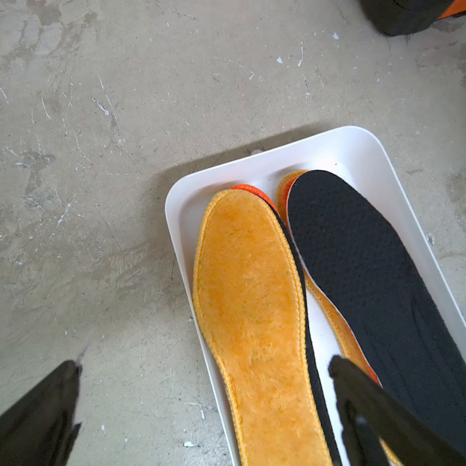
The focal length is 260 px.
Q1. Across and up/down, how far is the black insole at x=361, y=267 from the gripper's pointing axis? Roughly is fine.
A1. Go 12 cm to the right and 3 cm down.

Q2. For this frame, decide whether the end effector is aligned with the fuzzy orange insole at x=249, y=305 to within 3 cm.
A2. no

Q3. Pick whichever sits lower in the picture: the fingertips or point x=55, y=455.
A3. In the picture, point x=55, y=455 appears lower than the fingertips.

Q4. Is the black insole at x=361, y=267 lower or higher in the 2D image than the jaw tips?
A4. In the 2D image, the black insole at x=361, y=267 appears higher than the jaw tips.

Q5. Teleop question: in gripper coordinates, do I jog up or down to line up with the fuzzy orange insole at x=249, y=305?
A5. Go down.

